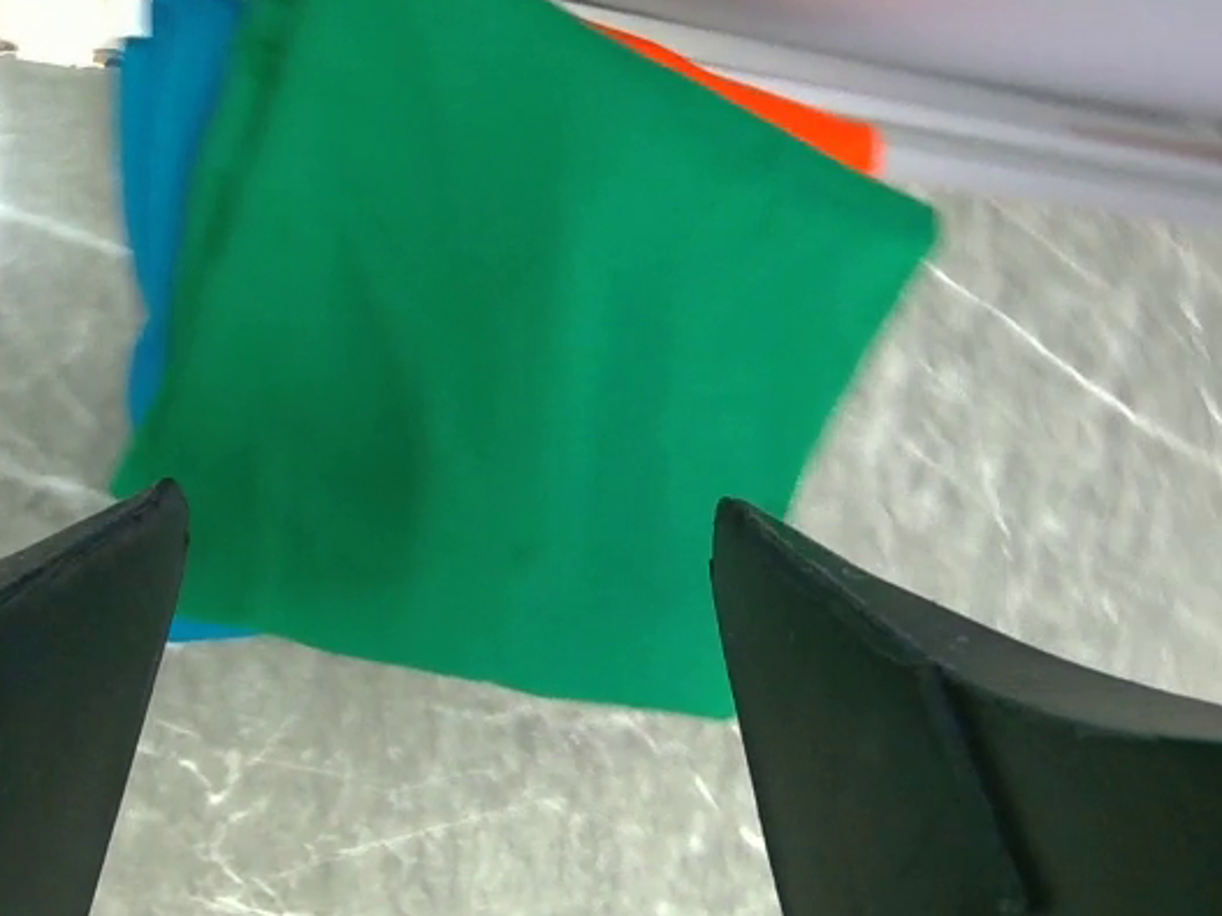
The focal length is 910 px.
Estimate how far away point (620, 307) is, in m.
0.292
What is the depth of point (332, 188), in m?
0.267
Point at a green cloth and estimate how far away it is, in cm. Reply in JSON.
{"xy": [520, 302], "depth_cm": 28.6}
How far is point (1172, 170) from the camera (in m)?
0.436
